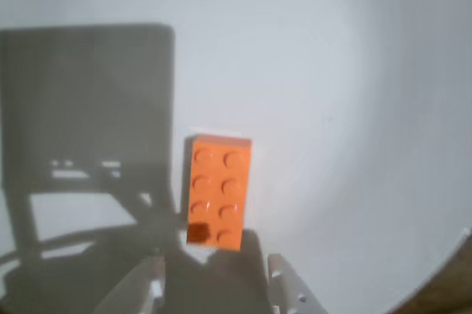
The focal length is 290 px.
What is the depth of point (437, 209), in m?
0.094
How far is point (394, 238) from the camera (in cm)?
9.7
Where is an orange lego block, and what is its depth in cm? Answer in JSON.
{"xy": [220, 193], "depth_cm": 10.2}
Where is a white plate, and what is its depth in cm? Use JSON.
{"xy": [364, 107], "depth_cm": 10.2}
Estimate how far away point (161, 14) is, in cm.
11.0
